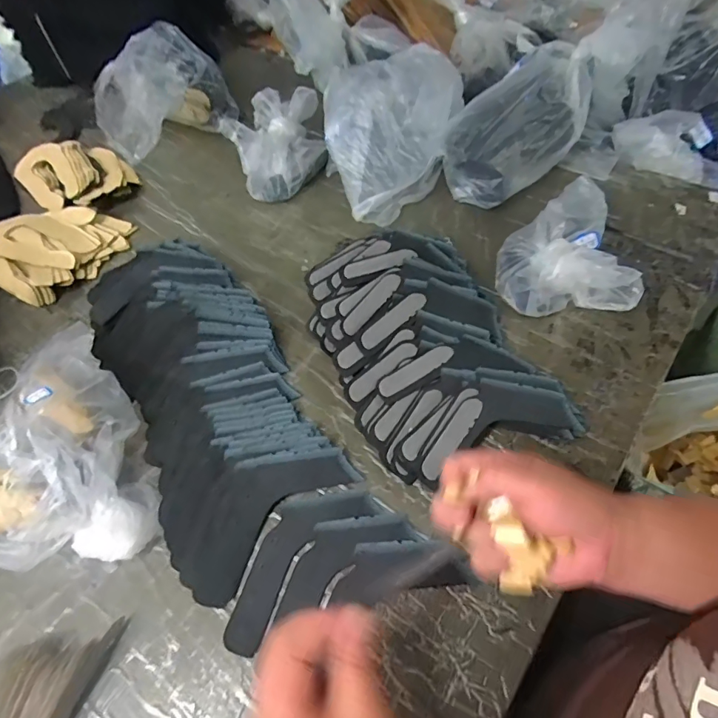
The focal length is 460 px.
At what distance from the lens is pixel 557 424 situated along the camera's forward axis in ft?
1.339

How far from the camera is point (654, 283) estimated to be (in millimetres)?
503

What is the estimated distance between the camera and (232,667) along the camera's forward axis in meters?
0.335

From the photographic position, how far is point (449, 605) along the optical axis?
1.134 ft

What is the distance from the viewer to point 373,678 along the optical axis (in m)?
0.234

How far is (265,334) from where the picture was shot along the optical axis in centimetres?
48.6

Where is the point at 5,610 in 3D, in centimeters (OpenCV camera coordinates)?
(-29.0, 20.6, 37.4)

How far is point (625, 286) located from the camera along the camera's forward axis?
45.7cm

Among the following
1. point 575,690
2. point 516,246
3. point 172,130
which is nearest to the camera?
point 575,690

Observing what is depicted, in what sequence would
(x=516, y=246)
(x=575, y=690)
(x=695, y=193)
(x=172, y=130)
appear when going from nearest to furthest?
(x=575, y=690), (x=516, y=246), (x=695, y=193), (x=172, y=130)

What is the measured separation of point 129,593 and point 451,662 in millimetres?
259

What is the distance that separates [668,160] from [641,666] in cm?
57.6

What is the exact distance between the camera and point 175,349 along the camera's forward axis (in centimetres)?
47.8

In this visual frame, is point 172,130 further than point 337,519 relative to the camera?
Yes

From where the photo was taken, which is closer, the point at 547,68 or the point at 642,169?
the point at 547,68

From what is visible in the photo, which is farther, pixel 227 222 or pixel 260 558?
pixel 227 222

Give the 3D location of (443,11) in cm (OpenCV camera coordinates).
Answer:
(13.0, -53.4, 70.1)

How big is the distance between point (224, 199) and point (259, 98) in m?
0.151

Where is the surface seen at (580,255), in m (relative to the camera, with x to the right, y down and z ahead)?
(0.228, -0.106, 0.468)

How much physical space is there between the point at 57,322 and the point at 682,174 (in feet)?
2.641

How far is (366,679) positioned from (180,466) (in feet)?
0.852

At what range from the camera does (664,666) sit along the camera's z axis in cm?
23.8

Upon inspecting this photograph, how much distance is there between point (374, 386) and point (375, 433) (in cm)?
4.5
